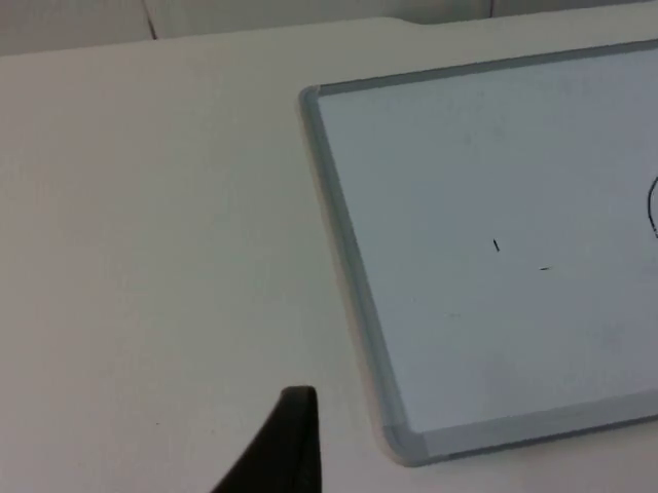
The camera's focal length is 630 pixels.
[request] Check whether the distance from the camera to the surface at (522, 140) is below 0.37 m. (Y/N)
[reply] N
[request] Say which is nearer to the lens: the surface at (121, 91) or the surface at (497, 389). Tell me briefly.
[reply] Looks like the surface at (497, 389).
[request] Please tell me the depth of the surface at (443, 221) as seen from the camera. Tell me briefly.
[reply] Roughly 0.508 m.
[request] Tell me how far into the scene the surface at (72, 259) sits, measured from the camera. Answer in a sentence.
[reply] The surface at (72, 259) sits about 0.494 m away.
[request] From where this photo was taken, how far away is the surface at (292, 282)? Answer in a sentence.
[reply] I'd say 0.475 m.
